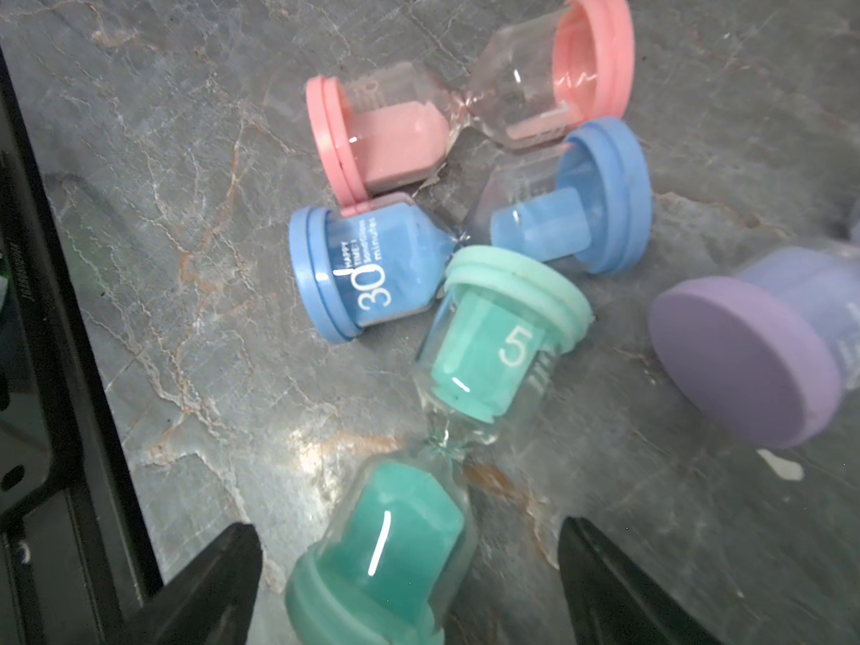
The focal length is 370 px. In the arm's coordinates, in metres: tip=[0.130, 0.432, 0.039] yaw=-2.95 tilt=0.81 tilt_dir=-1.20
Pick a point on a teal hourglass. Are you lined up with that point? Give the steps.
Teal hourglass: at (405, 541)
Spot straight below the gripper: (412, 538)
Error right in the image ≈ -0.001 m
Error up in the image ≈ -0.001 m
Image right, in the arm's axes = (cos(yaw), sin(yaw)) = (cos(-2.95), sin(-2.95)) = (-0.982, -0.190)
Image up, in the arm's axes = (-sin(yaw), cos(yaw)) = (0.190, -0.982)
Move = error right × image right + error up × image up = -0.001 × (-0.982, -0.190) + (-0.001) × (0.190, -0.982) = (0.001, 0.001) m
New position = tip + move = (0.130, 0.432) + (0.001, 0.001) = (0.131, 0.433) m
Distance to move = √(0.001² + 0.001²) = 0.001 m
Lined up (within 0.02 m)? 0.001 < 0.02, so yes
